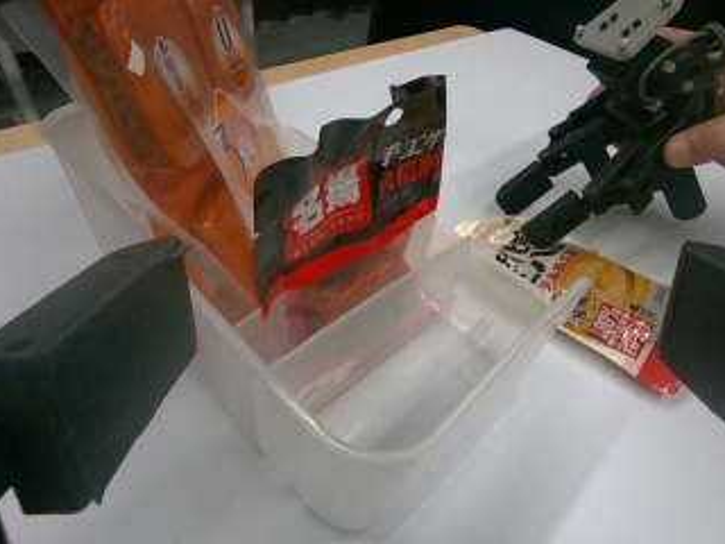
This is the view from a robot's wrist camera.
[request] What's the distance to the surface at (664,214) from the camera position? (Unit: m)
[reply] About 0.387 m
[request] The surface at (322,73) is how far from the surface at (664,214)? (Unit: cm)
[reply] About 35.8 cm
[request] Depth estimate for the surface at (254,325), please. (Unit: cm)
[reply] About 19.9 cm
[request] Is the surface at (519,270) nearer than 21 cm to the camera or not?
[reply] No
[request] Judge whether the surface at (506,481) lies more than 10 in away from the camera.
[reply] No
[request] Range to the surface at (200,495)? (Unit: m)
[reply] About 0.209 m
